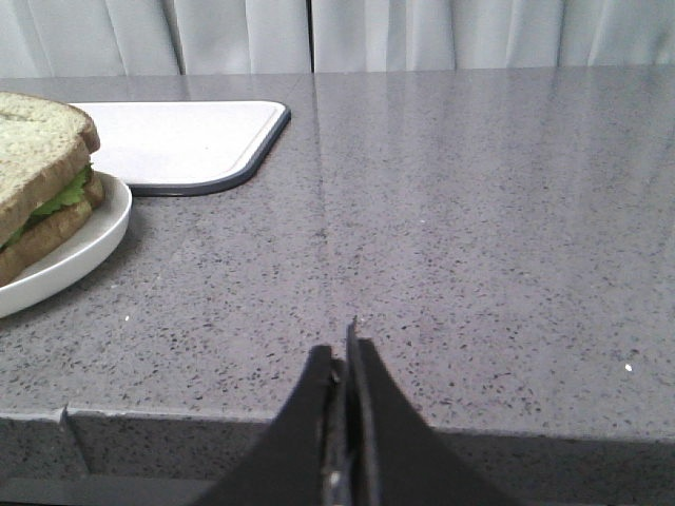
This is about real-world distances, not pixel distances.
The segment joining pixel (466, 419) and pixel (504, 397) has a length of 2.0 cm.
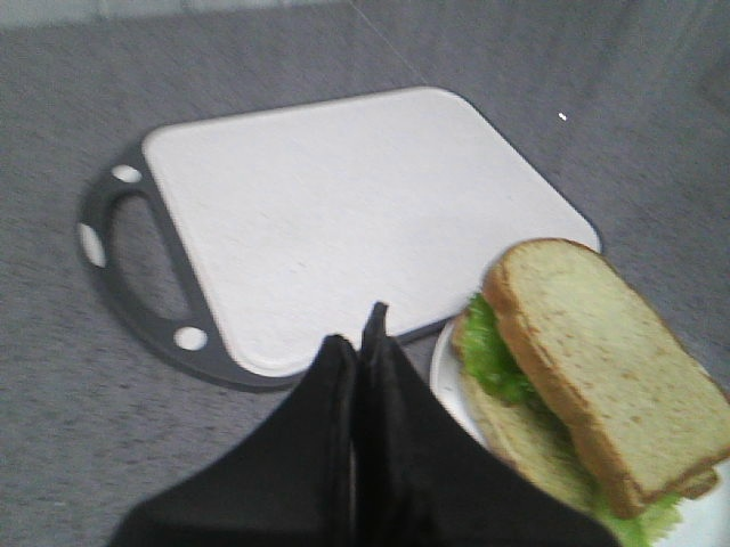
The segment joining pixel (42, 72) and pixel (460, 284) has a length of 40.1 cm.
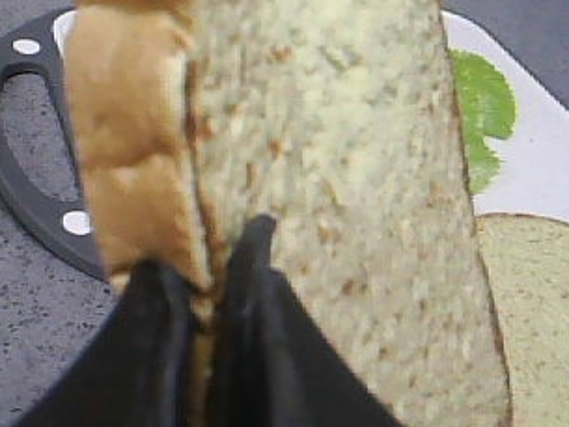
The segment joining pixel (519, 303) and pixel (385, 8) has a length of 25.9 cm.
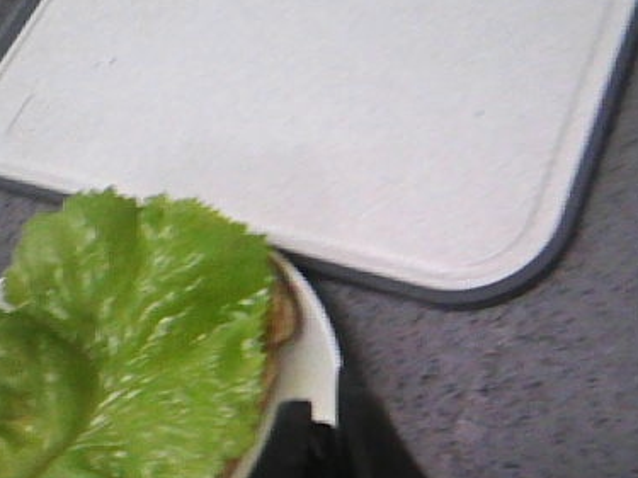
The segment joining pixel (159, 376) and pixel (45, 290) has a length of 5.5 cm.
